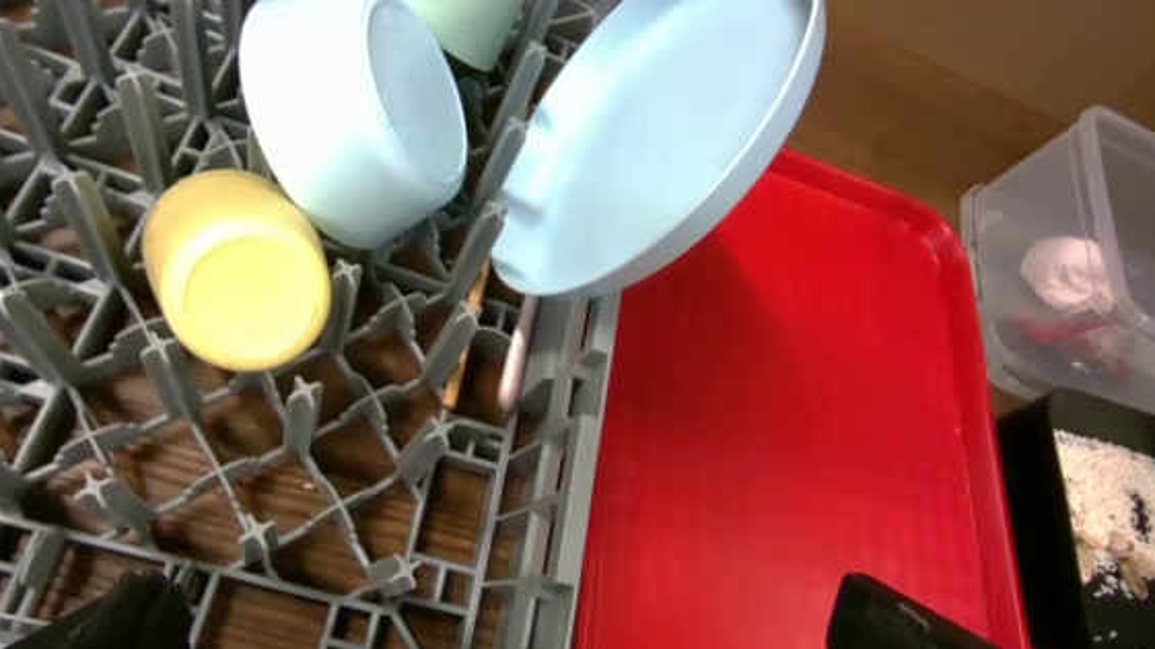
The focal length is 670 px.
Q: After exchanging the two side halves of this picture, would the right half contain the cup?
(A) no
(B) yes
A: (B) yes
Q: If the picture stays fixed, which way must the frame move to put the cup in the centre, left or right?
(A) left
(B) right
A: (A) left
